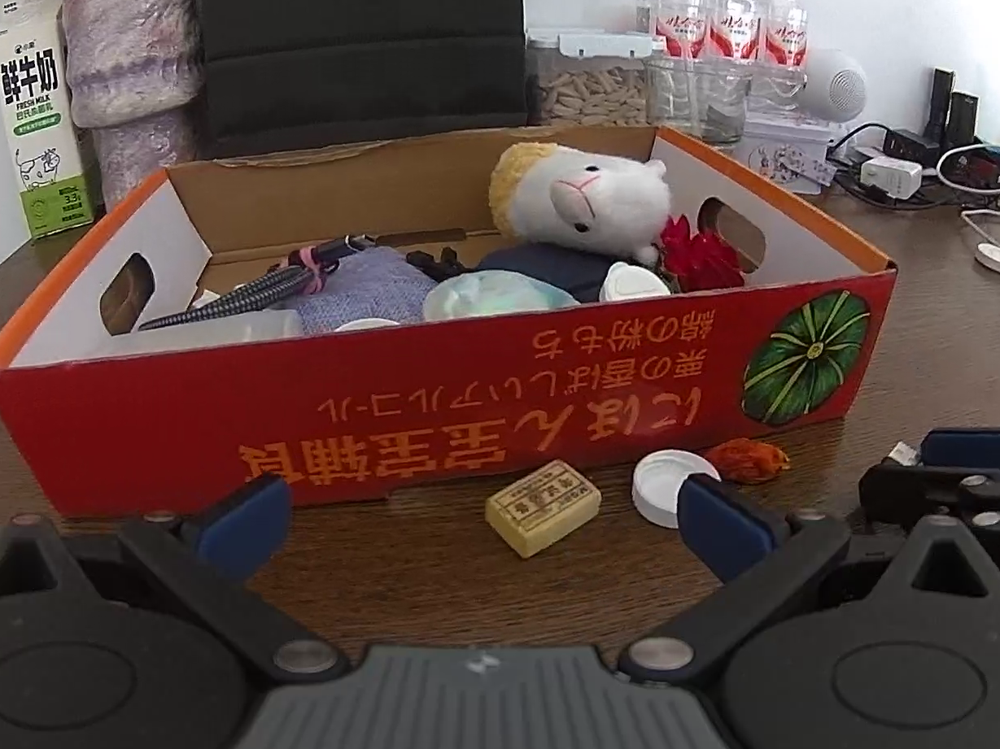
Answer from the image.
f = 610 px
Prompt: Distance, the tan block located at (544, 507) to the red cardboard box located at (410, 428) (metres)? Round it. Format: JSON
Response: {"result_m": 0.05}

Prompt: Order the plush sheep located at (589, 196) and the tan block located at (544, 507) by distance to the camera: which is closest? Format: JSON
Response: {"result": "tan block"}

